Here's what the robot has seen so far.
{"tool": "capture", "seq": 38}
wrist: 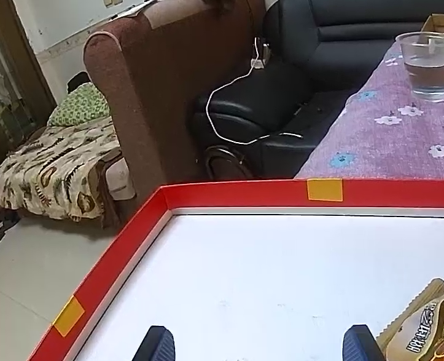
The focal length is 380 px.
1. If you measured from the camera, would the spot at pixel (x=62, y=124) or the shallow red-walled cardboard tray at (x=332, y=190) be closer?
The shallow red-walled cardboard tray at (x=332, y=190) is the nearer one.
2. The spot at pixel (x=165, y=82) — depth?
Maybe 4.1 ft.
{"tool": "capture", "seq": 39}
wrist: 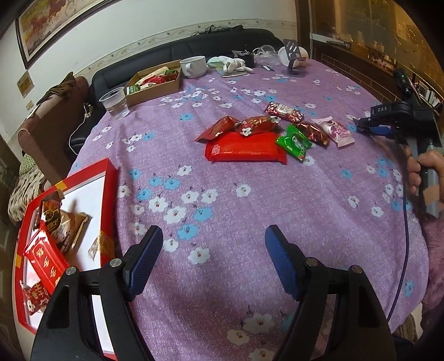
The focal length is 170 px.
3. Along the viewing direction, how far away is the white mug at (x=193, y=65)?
1.4 ft from the camera.
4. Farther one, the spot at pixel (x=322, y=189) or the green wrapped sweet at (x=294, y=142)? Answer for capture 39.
I think the green wrapped sweet at (x=294, y=142).
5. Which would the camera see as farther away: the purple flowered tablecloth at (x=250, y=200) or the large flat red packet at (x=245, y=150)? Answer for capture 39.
That's the large flat red packet.
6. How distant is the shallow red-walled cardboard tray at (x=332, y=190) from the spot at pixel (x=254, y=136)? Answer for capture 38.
3.3 ft
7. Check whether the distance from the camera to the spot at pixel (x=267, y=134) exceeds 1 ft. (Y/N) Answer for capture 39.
N
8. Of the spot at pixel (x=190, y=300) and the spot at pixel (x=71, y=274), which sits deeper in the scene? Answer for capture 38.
The spot at pixel (x=71, y=274) is the more distant one.
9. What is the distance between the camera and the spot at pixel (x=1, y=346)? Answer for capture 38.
4.4 ft.
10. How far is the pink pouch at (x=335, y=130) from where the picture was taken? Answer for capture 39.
0.7 ft.
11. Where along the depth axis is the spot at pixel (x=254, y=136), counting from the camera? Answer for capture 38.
Roughly 4.1 ft.
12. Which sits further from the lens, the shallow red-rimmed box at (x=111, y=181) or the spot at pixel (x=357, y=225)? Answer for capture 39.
The shallow red-rimmed box at (x=111, y=181).
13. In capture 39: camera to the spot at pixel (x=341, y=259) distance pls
Looks like 0.4 ft.
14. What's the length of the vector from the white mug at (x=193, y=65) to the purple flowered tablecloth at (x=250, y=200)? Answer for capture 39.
I get 1.5 ft.
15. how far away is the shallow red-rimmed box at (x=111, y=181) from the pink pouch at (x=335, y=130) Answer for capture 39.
1.1 ft or so.
